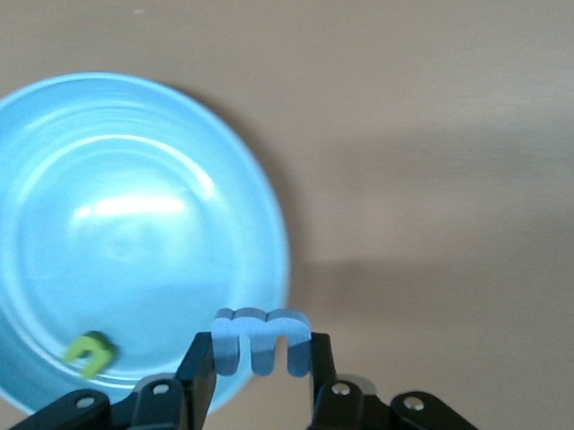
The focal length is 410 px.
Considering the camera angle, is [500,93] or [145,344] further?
[145,344]

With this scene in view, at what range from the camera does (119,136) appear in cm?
23.0

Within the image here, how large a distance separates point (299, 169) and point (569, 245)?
0.16 m

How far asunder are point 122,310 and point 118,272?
0.02m

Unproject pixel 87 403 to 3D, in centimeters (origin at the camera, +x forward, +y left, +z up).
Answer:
(10.7, 5.2, -5.0)

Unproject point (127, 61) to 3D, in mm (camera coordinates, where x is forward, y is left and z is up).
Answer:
(233, 90, 87)

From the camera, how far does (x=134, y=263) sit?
24.0 centimetres

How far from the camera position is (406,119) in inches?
8.91

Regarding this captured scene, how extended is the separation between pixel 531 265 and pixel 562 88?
98 millimetres

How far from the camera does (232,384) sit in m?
0.22

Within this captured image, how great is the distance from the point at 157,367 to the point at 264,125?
0.511 feet

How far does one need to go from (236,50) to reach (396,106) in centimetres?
9.4

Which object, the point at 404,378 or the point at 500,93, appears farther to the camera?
the point at 404,378

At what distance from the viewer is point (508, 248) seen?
23.0 centimetres

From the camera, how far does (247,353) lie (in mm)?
212

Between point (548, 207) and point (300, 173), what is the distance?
13.9cm

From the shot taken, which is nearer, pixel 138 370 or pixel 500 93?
pixel 500 93

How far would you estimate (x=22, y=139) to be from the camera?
0.23 m

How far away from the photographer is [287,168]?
0.764ft

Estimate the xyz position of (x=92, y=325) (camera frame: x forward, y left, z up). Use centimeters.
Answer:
(24.5, 11.7, -6.6)

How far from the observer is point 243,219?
22.6cm
